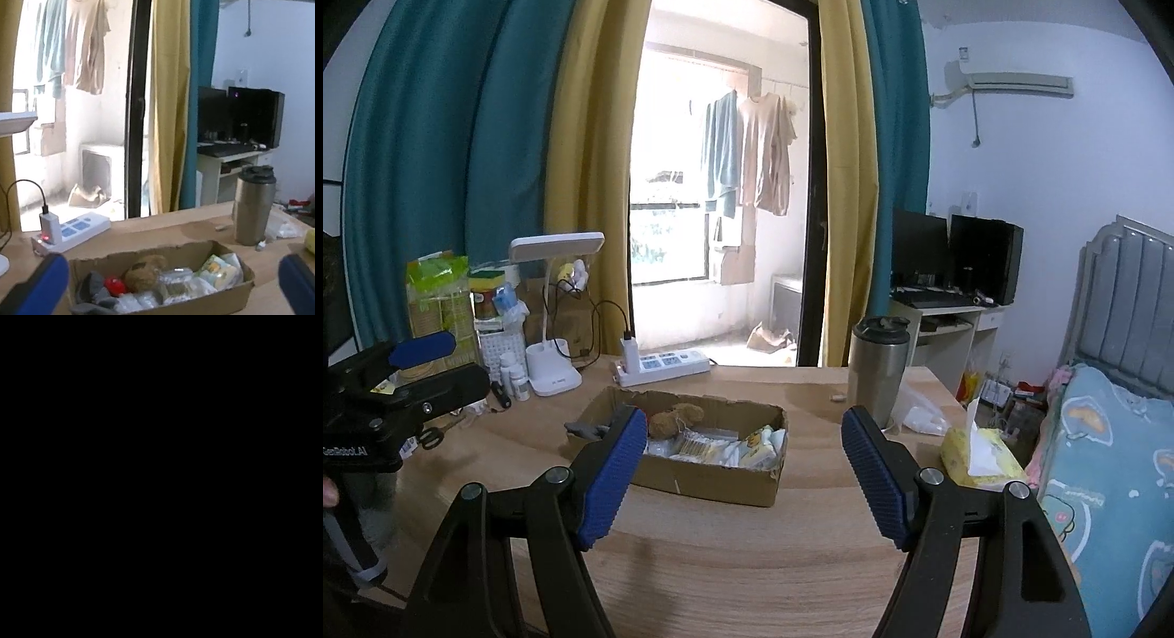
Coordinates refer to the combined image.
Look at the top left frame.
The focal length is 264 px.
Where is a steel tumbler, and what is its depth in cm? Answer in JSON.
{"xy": [253, 206], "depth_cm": 53.3}
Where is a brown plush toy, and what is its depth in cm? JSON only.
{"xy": [145, 271], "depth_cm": 37.1}
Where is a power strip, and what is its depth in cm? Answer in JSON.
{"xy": [75, 229], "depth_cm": 54.9}
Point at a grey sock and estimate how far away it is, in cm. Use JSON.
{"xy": [94, 292], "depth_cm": 34.6}
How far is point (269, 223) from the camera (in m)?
0.576
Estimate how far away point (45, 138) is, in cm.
234.3
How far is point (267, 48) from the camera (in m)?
1.995
